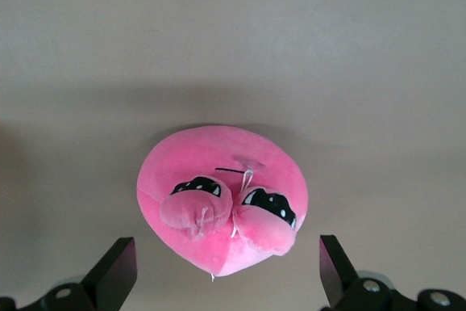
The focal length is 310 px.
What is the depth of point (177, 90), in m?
0.392
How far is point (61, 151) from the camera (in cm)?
40.8
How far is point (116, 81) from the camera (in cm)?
39.0
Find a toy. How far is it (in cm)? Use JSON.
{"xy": [222, 195], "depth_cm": 24.4}
